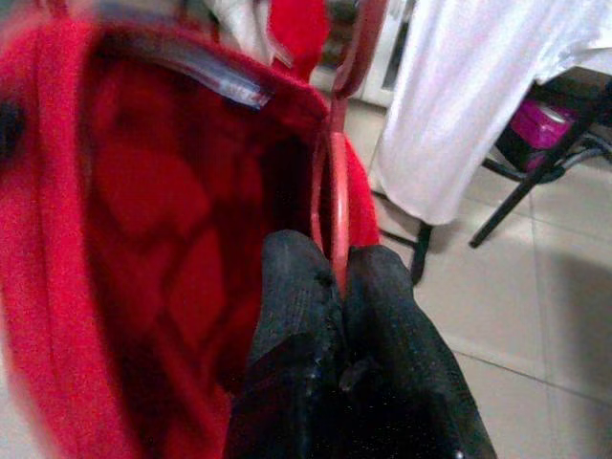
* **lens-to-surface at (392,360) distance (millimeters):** 61
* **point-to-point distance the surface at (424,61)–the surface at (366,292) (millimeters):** 861
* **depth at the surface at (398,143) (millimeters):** 942
